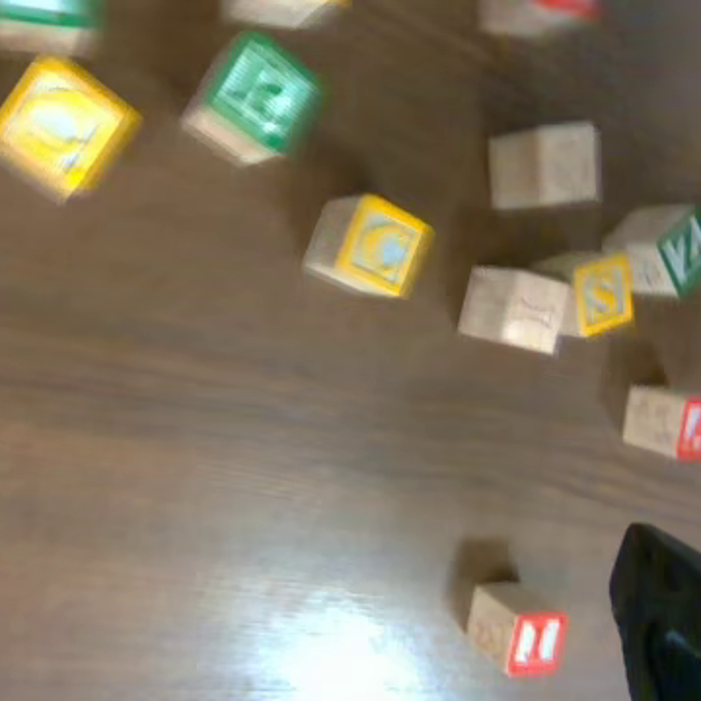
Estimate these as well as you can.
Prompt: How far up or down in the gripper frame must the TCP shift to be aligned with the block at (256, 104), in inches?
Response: Up: 2.1 inches

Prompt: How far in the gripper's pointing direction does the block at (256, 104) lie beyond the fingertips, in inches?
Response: 6.2 inches

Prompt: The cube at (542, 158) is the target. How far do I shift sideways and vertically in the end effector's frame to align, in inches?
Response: Right: 4.5 inches, up: 1.2 inches

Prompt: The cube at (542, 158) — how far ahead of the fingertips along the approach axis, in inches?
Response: 7.6 inches

